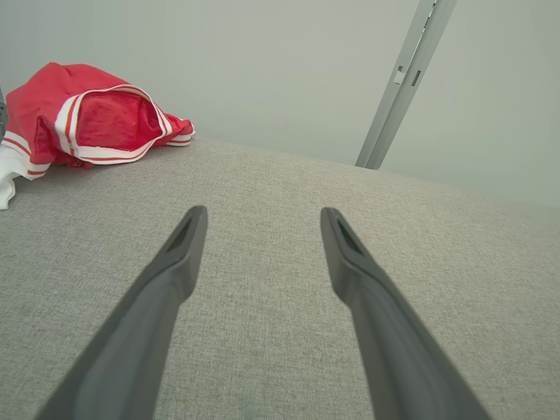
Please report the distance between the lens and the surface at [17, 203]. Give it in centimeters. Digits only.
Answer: 23.4
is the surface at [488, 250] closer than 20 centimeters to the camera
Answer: no
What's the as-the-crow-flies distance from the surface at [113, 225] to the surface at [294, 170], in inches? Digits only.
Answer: 9.7
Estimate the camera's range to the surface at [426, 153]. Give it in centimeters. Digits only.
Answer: 79.5
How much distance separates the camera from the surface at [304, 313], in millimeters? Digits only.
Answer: 216
